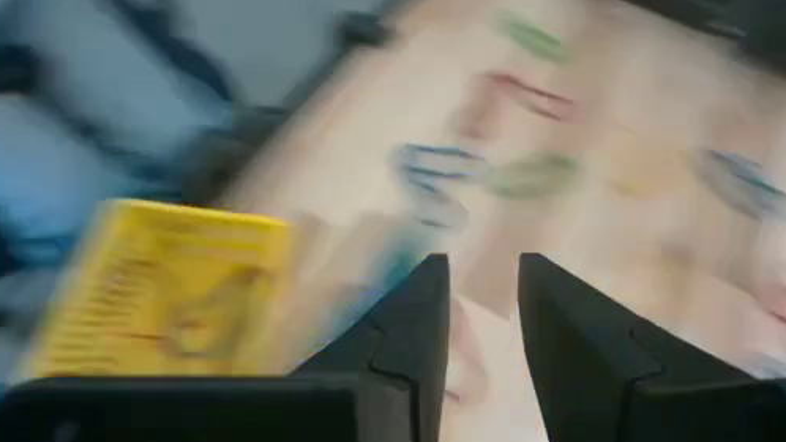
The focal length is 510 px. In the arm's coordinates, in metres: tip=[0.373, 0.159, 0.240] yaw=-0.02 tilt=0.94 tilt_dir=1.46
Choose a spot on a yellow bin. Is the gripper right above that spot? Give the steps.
Yellow bin: pixel (166, 300)
Where the gripper would land: (400, 434)
Gap right in the picture: about -0.162 m
Gap up in the picture: about 0.078 m
Picture right, in the arm's axes = (cos(yaw), sin(yaw)) = (cos(-0.02), sin(-0.02)) = (1.000, -0.020)
Picture up, in the arm's axes = (-sin(yaw), cos(yaw)) = (0.020, 1.000)
Move = gap right * picture right + gap up * picture up = -0.162 * (1.000, -0.020) + 0.078 * (0.020, 1.000) = (-0.160, 0.081) m
New position = tip + move = (0.373, 0.159) + (-0.160, 0.081) = (0.213, 0.240) m
Distance to move = sqrt((-0.160)^2 + 0.081^2) = 0.179 m
Lined up (within 0.02 m)? 0.179 >= 0.02, so no
